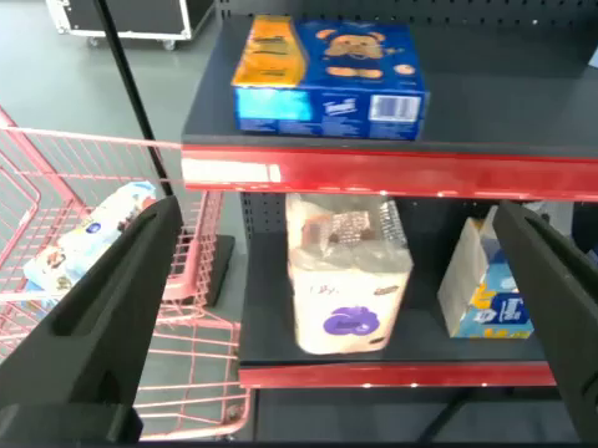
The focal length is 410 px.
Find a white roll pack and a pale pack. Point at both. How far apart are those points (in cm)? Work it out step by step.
White roll pack: pixel (346, 280), depth: about 56.9 cm
Pale pack: pixel (86, 237), depth: about 62.7 cm
Difference across the image: about 39.4 cm
Depth difference = 62.7 - 56.9 = 5.8 cm
Total distance = sqrt(difference across the image^2 + depth difference^2) = sqrt(39.4^2 + 5.8^2) = 39.8 cm
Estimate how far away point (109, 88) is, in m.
2.33
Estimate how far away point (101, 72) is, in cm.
244.7
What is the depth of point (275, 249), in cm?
84.0
